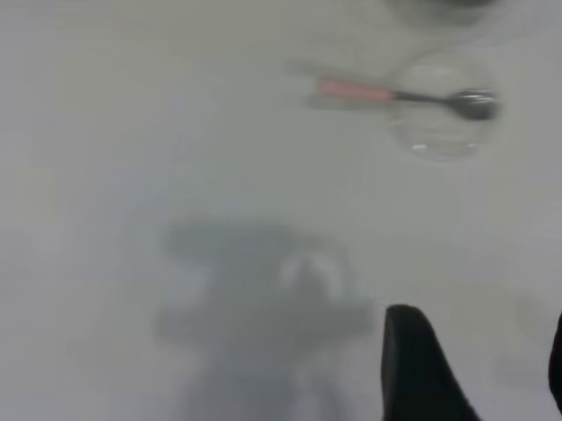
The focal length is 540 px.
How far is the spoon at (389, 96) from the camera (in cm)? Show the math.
True span ≈ 14.3 cm
Opposite edges: (318, 91), (498, 106)
Span in the image = √((498 − 318)² + (106 − 91)²) = 181 px
Distance from the camera = focal length × true span / span in the image = 540 × 14.3 / 181 = 42.7 cm
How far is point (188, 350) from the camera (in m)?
0.415
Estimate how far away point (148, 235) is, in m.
0.419
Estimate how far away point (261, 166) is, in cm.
42.4
